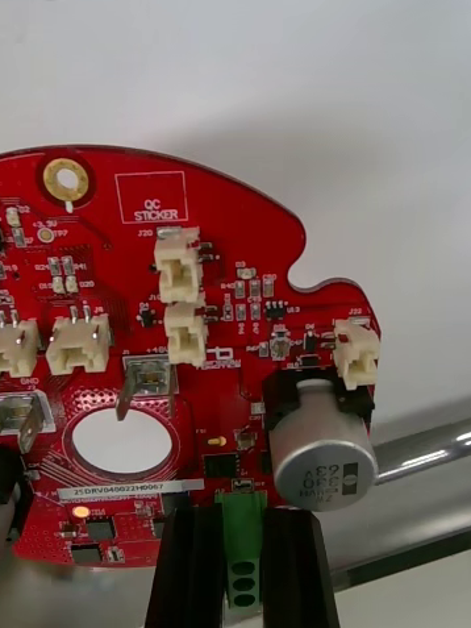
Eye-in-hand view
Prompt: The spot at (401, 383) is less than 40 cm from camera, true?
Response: Yes.

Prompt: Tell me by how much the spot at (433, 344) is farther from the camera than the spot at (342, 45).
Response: 4 cm.

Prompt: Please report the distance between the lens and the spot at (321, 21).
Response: Estimated at 12 cm.

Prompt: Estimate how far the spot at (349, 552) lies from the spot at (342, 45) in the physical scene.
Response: Looks like 15 cm.

